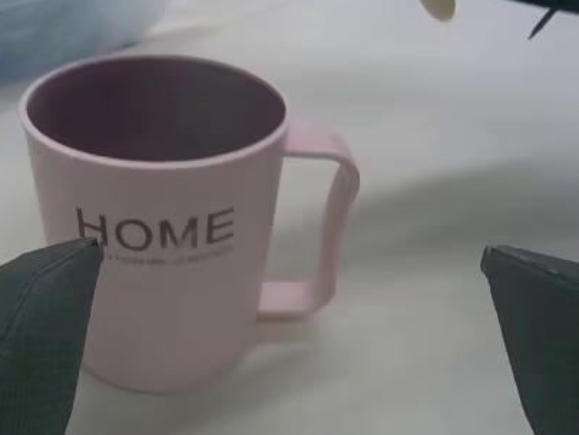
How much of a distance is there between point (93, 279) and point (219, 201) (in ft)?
0.186

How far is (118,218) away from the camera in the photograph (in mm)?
142

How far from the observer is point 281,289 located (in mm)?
219

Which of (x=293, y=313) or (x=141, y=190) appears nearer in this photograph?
(x=141, y=190)

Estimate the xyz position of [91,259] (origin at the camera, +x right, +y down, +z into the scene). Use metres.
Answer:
(-0.033, 0.007, 0.092)

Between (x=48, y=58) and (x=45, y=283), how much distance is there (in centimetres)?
34.1

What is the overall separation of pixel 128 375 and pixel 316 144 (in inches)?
3.72

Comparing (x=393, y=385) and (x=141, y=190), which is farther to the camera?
(x=393, y=385)

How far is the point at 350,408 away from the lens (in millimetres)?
186

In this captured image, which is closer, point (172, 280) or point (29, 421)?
point (29, 421)

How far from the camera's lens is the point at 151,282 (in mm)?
154

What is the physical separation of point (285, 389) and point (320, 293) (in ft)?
0.140

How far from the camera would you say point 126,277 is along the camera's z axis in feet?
0.504

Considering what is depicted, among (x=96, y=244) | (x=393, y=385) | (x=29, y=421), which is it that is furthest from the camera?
(x=393, y=385)

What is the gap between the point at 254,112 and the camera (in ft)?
0.595

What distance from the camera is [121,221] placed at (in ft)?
0.468

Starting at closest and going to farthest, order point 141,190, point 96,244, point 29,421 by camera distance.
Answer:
point 29,421
point 96,244
point 141,190

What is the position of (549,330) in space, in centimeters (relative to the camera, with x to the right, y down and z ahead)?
(3.7, 1.6, 8.3)

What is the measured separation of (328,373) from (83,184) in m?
0.107

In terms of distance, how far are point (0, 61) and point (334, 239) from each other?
10.26 inches

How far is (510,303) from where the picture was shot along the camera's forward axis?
95mm

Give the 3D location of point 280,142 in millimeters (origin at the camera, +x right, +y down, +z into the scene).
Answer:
(-3, -21, 157)

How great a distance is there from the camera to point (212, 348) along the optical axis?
181 millimetres
